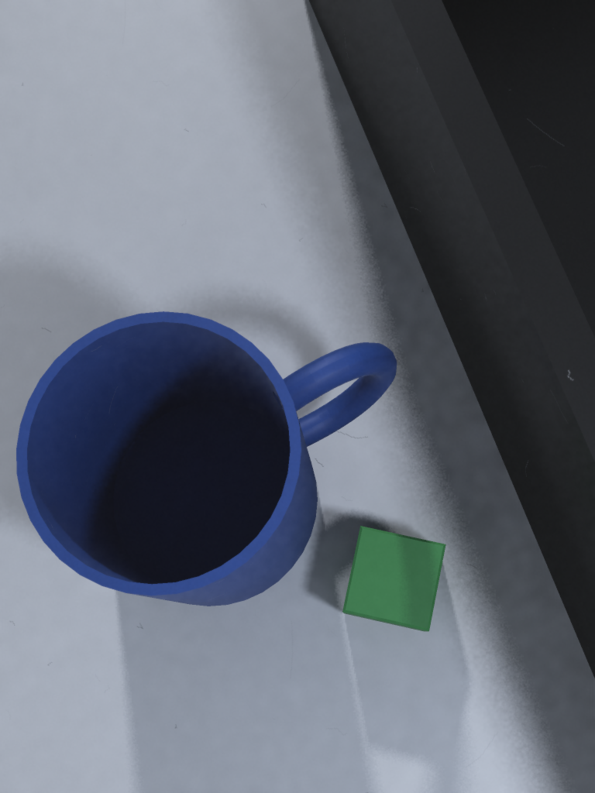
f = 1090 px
Prompt: Can you tell how far the spot at [545, 555] is from the camera?
Response: roughly 38.2 centimeters

Prompt: Find the distance between the mug at [183, 455] and the block at [394, 578].
Response: roughly 9.2 centimeters

Prompt: Nearer to camera: the spot at [79, 438], or the spot at [353, 163]?
Response: the spot at [79, 438]

Prompt: Estimate the camera's range to the mug at [183, 455].
Response: roughly 39.9 centimeters

Prompt: the depth at the block at [394, 578]?
Response: roughly 36.0 centimeters

